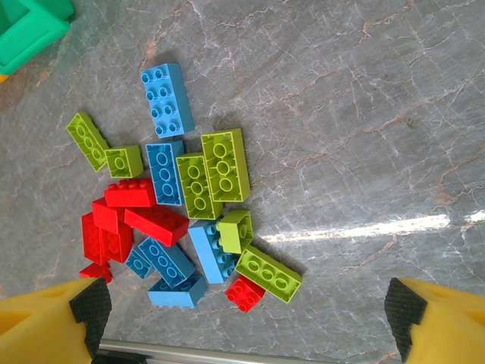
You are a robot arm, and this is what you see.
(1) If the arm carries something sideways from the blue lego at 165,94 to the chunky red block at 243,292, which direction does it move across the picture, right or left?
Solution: Right
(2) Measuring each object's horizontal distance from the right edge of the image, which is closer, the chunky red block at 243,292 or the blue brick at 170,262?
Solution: The chunky red block
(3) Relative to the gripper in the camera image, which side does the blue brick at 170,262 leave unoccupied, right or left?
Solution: Right
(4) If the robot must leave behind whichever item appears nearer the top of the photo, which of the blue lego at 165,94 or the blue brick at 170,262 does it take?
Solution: The blue brick
